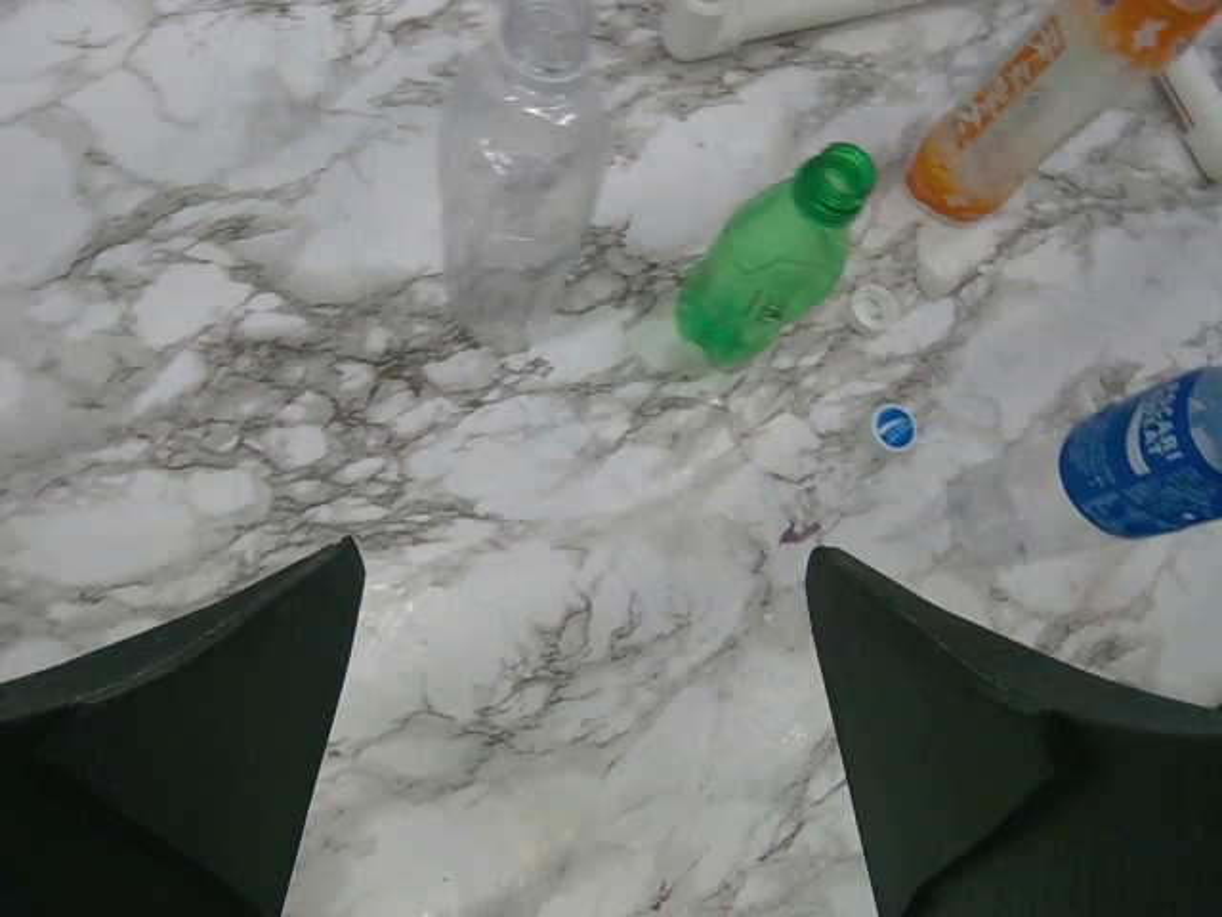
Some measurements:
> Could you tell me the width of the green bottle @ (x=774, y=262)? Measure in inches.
About 2.3 inches.
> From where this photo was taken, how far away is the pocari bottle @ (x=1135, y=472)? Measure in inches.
About 12.7 inches.
